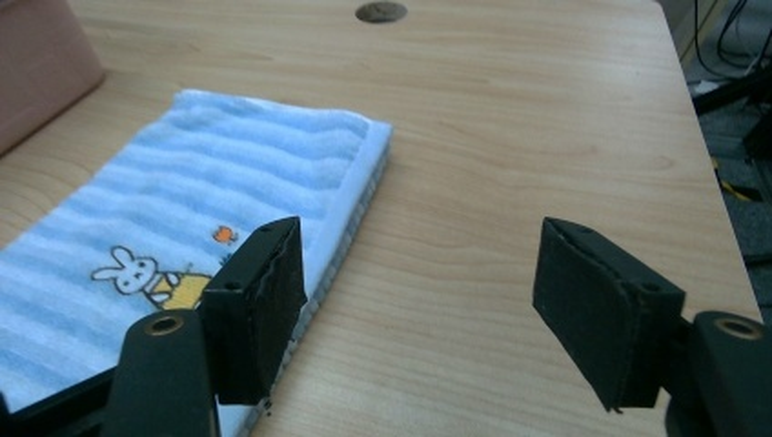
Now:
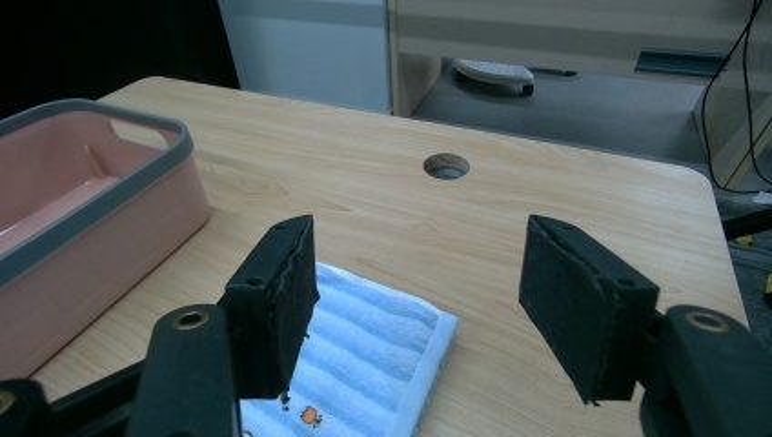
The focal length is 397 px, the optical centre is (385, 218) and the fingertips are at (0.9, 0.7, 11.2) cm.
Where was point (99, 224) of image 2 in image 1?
out of view
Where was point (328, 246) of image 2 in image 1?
[249, 92]
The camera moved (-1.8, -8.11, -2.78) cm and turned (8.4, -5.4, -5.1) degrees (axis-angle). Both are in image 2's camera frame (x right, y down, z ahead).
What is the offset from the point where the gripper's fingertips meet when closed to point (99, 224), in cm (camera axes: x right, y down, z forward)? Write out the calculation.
Match in image 1: out of view, so can't triangulate
Depth ~ 27.0 cm
Right of the camera ~ -19.7 cm
Down from the camera ~ 0.5 cm
From the fingertips = (right, down, depth) - fingertips = (-19.7, 0.5, 27.0) - (0.9, 0.7, 11.2) = (-20.6, -0.2, 15.8) cm
If I closed now, would that point be between the fingertips? no
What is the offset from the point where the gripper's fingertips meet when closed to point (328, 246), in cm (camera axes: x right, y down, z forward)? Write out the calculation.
Match in image 1: (249, 92)
Lens distortion: small
Without the rotation = (249, 92) rotated by (-8.4, 5.4, 5.1) degrees = (302, 147)
Parallax in y = 147 - 246 = -99 px
Pixels from centre = 147 - 218 = -71 px
Depth = (focal length * move down - pixels from centre * move ahead) / parallax = (397 * (-8.11) - (-71) * (-2.78)) / (-99) = (-3219.67 - 197.38) / (-99) = -3417.05 / (-99) = 34.5 cm
Right of the camera = (x - centre x) * depth / focal length = (328 - 385) * 34.5 / 397 = -5.0 cm
Down from the camera = (y - centre y) * depth / focal length = (246 - 218) * 34.5 / 397 = 2.4 cm
From the fingertips = (right, down, depth) - fingertips = (-5.0, 2.4, 34.5) - (0.9, 0.7, 11.2) = (-5.9, 1.7, 23.3) cm
If I closed now, would that point be between the fingertips? no
